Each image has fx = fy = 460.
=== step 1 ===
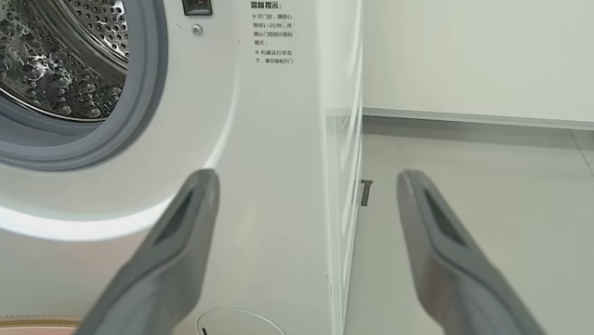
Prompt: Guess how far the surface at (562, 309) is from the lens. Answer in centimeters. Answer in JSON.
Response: {"answer_cm": 63.7}

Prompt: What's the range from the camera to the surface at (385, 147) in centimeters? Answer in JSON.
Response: {"answer_cm": 98.4}

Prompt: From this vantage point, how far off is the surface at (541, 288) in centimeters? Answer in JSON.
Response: {"answer_cm": 66.8}

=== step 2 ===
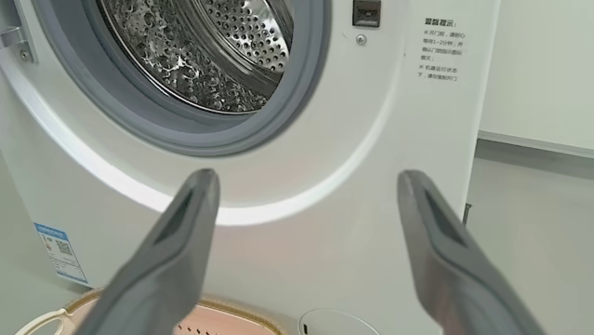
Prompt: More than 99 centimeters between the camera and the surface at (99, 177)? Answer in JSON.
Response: {"answer": false}

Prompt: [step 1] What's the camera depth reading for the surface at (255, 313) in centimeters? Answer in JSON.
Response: {"answer_cm": 48.8}

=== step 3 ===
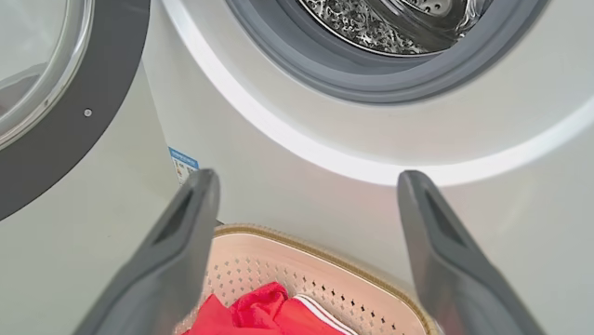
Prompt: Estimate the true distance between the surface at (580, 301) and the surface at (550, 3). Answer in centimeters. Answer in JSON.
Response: {"answer_cm": 23.8}

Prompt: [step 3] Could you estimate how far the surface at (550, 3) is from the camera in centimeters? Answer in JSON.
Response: {"answer_cm": 28.1}

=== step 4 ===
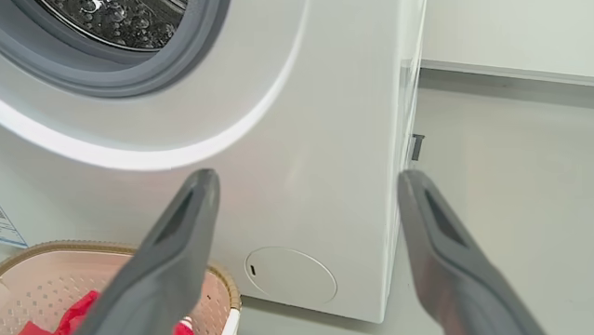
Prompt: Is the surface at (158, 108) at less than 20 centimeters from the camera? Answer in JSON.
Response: {"answer": false}

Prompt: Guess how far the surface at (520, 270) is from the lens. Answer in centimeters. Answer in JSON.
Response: {"answer_cm": 61.6}

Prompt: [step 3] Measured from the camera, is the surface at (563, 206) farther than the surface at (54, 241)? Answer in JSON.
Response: {"answer": false}

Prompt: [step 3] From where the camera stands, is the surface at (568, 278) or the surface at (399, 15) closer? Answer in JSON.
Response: {"answer": "surface at (568, 278)"}

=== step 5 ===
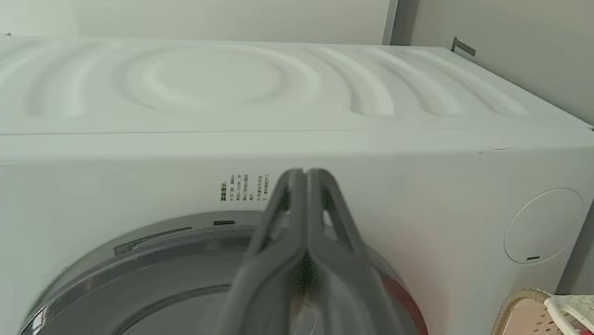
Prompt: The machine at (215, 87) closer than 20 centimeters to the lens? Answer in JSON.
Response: {"answer": false}

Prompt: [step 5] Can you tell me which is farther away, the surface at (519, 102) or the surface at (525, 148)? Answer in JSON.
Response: {"answer": "surface at (519, 102)"}

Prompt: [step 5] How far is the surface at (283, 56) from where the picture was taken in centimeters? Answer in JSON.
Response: {"answer_cm": 48.9}

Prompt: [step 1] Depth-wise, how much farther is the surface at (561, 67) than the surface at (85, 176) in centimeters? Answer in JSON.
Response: {"answer_cm": 39.6}

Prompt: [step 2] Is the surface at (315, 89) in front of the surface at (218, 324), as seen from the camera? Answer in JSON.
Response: {"answer": true}

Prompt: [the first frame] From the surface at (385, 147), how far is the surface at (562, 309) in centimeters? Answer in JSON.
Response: {"answer_cm": 45.5}

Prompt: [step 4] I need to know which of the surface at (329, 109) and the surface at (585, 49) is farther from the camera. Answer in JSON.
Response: {"answer": "surface at (585, 49)"}

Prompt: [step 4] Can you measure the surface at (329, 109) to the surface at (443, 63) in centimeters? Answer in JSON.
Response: {"answer_cm": 64.5}

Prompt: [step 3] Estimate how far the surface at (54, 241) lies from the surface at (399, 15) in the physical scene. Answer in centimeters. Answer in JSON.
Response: {"answer_cm": 63.8}

